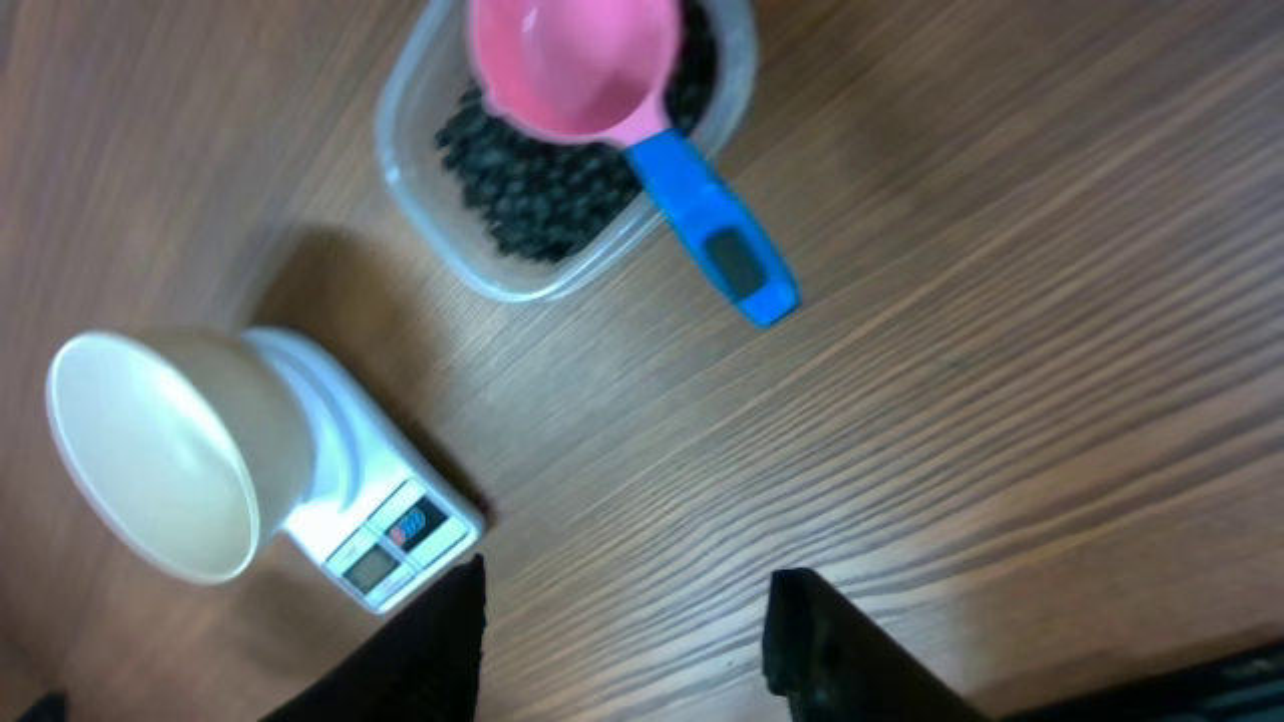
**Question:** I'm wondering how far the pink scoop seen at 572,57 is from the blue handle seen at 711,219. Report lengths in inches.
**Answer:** 3.4

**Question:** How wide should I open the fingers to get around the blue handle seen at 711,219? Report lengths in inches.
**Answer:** 1.0

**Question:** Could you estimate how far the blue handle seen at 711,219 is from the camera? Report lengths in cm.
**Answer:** 23.6

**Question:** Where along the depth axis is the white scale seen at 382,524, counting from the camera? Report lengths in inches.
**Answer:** 17.9

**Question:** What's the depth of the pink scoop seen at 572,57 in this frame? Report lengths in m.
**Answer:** 0.250

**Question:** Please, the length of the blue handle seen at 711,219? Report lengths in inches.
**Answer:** 3.2

